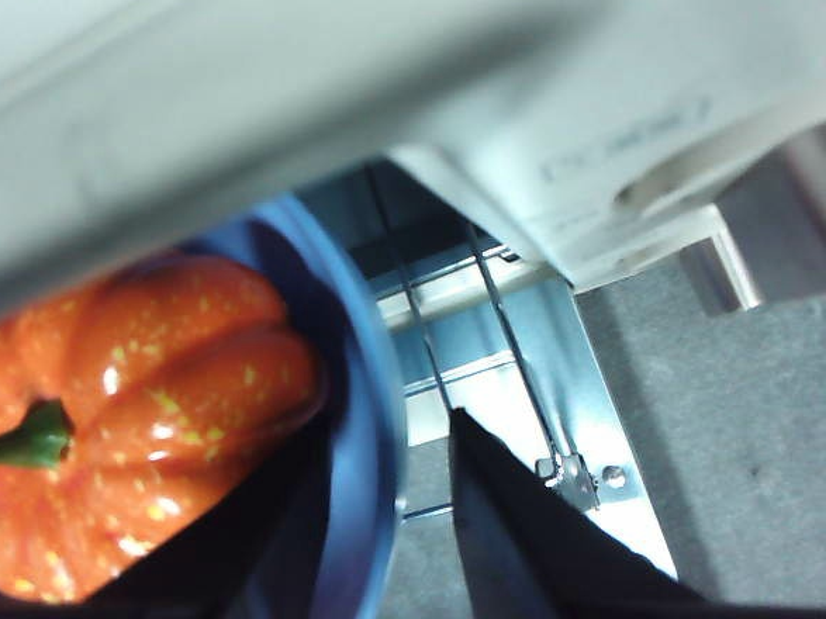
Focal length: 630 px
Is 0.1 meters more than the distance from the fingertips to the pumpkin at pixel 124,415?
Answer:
Yes.
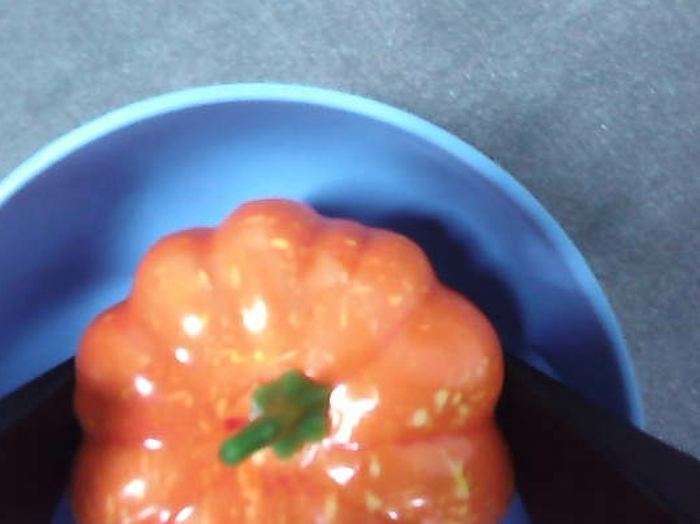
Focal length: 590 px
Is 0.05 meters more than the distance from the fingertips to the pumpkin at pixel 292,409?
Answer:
Yes.
